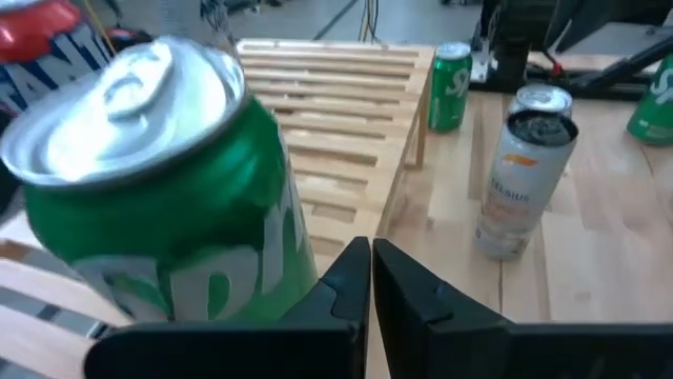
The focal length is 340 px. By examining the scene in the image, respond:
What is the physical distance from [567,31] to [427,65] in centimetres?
18.8

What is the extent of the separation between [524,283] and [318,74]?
303 mm

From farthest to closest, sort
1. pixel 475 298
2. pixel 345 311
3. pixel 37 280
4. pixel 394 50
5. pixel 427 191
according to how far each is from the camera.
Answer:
pixel 427 191 > pixel 394 50 > pixel 475 298 > pixel 37 280 > pixel 345 311

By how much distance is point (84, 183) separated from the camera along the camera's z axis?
7.7cm

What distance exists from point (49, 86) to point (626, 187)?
57.9 cm

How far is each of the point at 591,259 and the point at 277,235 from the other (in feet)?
1.274

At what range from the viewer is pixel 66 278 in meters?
0.195

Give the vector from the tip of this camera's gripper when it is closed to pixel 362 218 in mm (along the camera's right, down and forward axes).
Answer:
(4, -3, 97)

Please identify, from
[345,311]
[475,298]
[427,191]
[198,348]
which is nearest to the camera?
[198,348]

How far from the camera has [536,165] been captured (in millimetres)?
274

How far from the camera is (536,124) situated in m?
0.283

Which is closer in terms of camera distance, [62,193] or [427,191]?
[62,193]

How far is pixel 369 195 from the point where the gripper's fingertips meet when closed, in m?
0.114

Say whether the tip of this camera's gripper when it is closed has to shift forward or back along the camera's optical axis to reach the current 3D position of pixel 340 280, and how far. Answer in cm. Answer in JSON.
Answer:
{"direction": "back", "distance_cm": 3.5}

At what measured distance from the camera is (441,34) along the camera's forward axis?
2.826 metres

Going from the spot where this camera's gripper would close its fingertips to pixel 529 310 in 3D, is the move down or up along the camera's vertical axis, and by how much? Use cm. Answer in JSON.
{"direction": "down", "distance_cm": 9.5}

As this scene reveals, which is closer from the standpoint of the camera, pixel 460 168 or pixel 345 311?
pixel 345 311

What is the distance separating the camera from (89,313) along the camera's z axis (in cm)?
17.6

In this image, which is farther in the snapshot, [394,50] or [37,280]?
[394,50]

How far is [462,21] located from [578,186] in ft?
9.961

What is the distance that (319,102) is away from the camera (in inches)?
12.31

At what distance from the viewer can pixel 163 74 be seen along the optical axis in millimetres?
90

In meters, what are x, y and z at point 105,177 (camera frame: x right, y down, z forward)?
(-0.054, -0.003, 0.077)

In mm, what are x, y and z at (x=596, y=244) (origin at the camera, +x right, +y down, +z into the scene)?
(283, 57, 371)

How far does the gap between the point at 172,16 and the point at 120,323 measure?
25.1 centimetres

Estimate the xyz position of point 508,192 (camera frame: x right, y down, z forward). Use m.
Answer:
(0.152, 0.000, 0.306)

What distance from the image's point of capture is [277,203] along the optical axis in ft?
0.334
